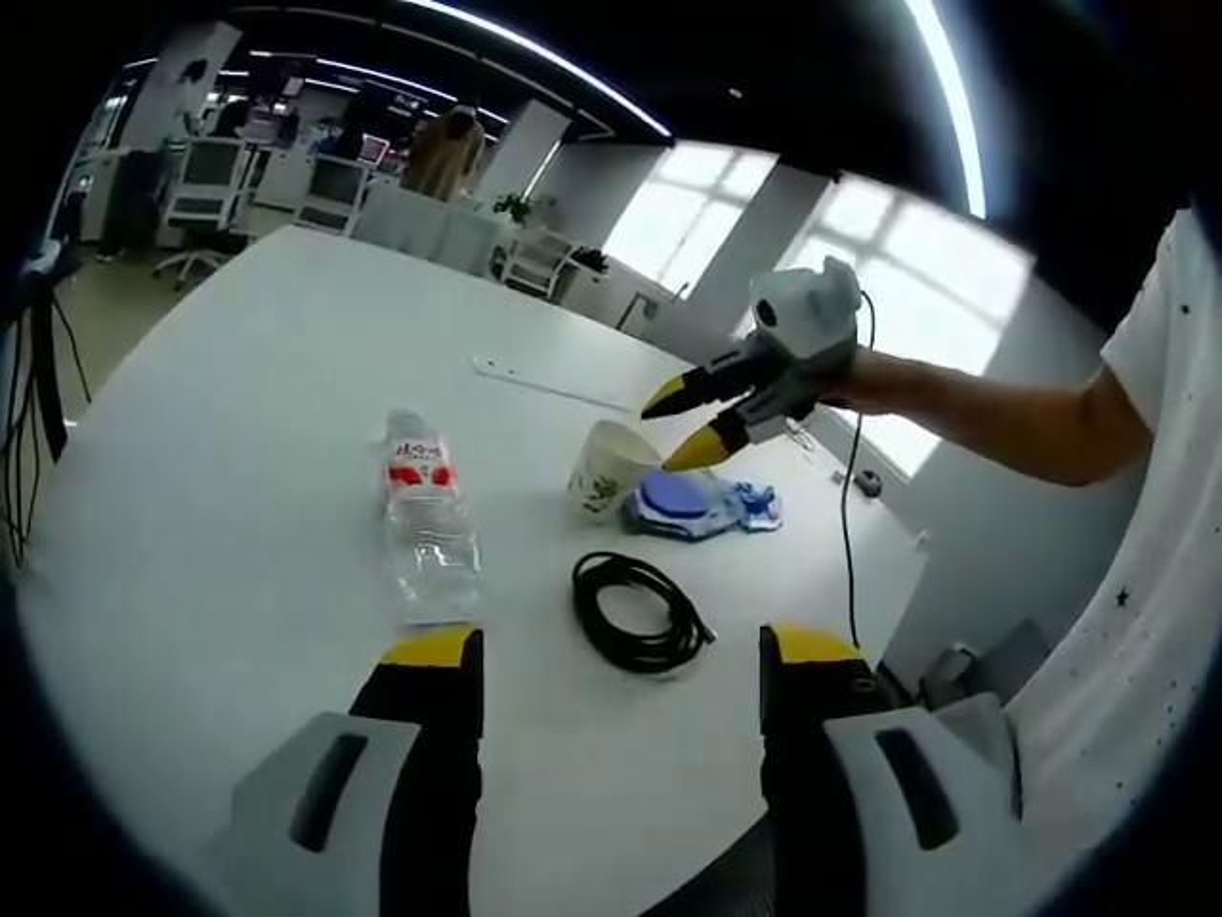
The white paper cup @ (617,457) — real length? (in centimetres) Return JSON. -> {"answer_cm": 9.6}
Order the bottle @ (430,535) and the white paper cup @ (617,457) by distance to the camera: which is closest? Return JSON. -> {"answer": "bottle"}
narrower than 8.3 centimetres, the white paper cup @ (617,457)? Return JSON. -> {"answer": true}
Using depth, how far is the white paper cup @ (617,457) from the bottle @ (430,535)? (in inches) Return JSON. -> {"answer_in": 6.9}
